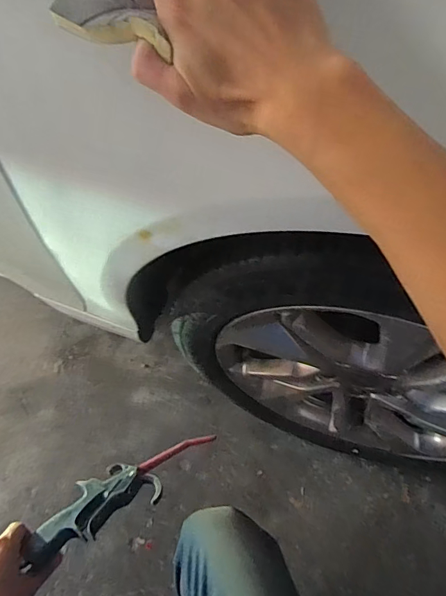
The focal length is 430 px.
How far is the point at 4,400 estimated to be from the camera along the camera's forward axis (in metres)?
0.987

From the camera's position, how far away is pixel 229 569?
57.5 centimetres

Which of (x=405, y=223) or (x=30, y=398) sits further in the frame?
(x=30, y=398)

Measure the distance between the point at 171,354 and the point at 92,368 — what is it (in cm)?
19.1

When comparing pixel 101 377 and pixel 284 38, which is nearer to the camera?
pixel 284 38

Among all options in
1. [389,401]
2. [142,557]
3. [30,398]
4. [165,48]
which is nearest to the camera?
[165,48]

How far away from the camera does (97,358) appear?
3.408 ft

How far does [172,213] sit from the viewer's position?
41.8 centimetres

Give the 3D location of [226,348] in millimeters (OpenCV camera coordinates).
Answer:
(7, 85, 715)

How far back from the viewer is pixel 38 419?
95.7 centimetres

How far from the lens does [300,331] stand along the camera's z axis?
56.5 centimetres

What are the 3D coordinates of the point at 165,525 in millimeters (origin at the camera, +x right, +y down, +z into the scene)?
(-115, 456, 853)

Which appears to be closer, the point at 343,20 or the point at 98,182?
the point at 343,20

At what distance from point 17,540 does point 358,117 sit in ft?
1.665

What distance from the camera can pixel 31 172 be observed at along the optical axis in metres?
0.449

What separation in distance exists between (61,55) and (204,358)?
49.7 centimetres

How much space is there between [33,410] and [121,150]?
76.4 cm

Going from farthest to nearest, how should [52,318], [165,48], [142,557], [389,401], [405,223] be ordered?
[52,318]
[142,557]
[389,401]
[165,48]
[405,223]

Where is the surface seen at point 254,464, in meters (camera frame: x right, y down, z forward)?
(0.067, 0.352, 0.900)

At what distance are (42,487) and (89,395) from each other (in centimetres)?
20.7

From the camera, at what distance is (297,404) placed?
2.709 ft

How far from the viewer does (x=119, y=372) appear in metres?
1.013

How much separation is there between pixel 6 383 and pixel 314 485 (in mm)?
739
